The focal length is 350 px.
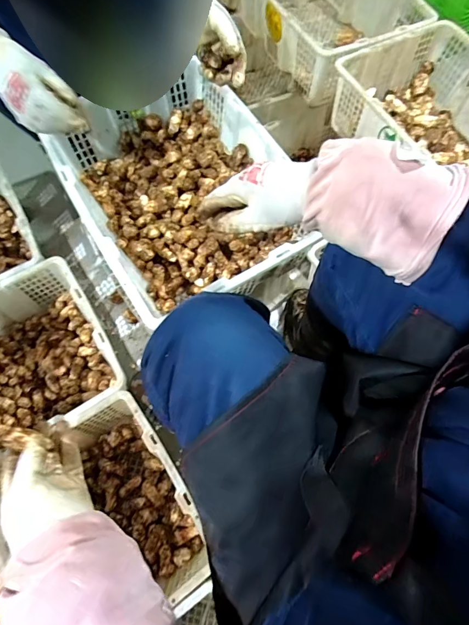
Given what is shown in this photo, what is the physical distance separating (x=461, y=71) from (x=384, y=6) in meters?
0.300

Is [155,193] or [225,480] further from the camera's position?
[155,193]

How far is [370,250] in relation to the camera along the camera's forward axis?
1.112 feet

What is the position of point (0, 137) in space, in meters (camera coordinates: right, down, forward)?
(-0.776, -0.582, 1.171)

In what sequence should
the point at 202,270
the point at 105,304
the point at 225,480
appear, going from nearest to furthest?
1. the point at 225,480
2. the point at 202,270
3. the point at 105,304

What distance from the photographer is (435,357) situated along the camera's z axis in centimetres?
37.8

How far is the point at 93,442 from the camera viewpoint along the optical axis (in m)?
0.779

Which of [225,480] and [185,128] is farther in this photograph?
[185,128]

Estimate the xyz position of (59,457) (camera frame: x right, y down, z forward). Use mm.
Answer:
(-210, 173, 430)

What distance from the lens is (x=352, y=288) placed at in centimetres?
44.2

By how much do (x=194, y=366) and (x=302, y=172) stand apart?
0.220m

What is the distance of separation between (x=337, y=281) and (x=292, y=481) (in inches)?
10.11

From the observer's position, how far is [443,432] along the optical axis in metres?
0.187

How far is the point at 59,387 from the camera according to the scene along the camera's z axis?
0.819 metres

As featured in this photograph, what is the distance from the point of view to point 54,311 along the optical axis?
34.66 inches

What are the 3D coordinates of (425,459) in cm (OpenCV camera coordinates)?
(9.7, 7.4, 18.0)

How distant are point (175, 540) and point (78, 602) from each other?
48.0 cm

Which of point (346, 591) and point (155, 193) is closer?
point (346, 591)

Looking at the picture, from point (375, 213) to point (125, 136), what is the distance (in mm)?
625

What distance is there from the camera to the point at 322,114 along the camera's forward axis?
1063 mm

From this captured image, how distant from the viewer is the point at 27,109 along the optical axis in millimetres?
533

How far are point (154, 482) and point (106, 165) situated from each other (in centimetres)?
68.2

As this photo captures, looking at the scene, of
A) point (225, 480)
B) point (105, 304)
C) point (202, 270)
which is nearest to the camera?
point (225, 480)
